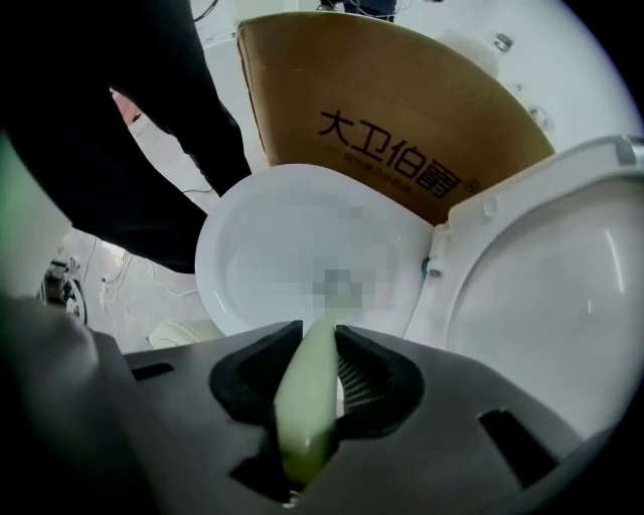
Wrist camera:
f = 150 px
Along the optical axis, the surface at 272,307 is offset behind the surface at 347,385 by 0.182 meters.
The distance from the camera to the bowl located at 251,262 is 0.291 meters.
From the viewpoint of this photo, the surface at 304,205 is 0.308 meters away.
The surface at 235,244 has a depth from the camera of 0.272 meters.
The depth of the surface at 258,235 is 0.297 meters.
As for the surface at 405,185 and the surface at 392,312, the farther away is the surface at 405,185.
